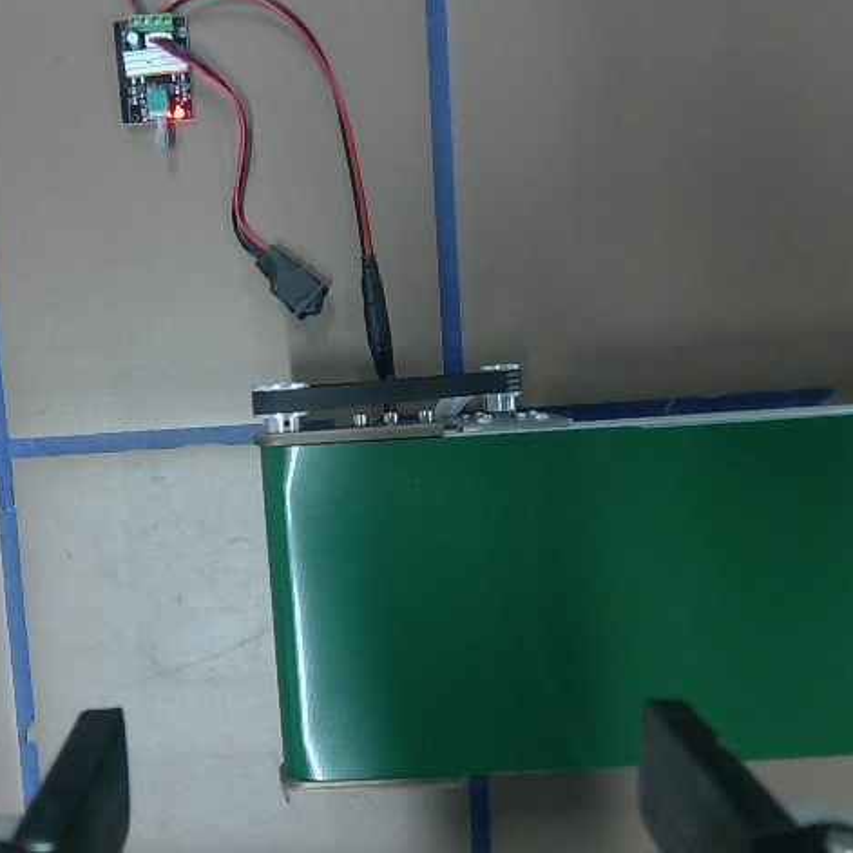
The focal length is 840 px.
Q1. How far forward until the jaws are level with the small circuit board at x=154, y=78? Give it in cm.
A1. 27.5 centimeters

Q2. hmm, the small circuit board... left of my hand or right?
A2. left

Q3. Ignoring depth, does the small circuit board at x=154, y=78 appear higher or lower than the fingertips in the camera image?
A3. higher

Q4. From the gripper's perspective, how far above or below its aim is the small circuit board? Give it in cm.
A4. up 19.6 centimeters

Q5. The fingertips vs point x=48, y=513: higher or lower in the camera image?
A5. lower

